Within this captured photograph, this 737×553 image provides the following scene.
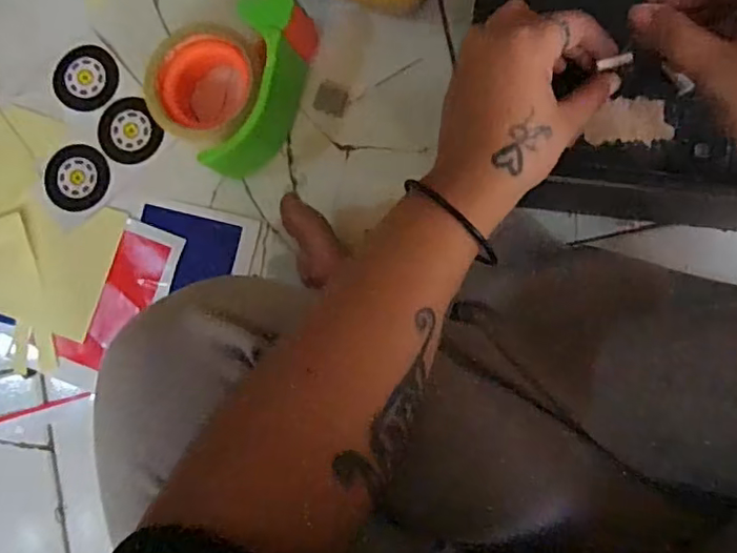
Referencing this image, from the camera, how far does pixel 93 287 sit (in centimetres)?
52.9

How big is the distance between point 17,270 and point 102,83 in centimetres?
17.7

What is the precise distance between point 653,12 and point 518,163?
0.305 ft

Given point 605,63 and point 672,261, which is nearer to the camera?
point 605,63

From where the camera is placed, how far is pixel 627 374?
365 mm

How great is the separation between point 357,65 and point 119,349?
0.308 meters

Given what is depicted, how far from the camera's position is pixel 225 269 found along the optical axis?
20.21 inches

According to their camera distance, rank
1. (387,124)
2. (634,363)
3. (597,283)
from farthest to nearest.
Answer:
(387,124)
(597,283)
(634,363)

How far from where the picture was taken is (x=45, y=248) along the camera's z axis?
1.779 feet

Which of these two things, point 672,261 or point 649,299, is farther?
point 672,261

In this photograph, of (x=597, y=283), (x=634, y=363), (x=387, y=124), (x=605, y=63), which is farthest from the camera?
(x=387, y=124)

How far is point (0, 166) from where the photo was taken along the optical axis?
55.8 cm

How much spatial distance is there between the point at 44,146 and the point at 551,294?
0.454m

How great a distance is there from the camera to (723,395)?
13.10 inches

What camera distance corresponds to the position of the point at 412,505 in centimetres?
35.4

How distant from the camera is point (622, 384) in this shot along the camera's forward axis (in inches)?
14.27

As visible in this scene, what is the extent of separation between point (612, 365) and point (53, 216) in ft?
1.548

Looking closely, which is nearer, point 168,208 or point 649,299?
point 649,299

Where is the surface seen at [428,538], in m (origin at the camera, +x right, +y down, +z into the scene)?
(0.036, 0.155, 0.351)

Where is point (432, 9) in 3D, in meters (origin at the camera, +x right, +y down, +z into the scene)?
(0.055, -0.225, 0.500)

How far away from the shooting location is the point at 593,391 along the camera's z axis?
36.6 centimetres

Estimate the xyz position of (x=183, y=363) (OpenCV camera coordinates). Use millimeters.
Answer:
(-92, 44, 311)

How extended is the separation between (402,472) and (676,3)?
0.287 metres
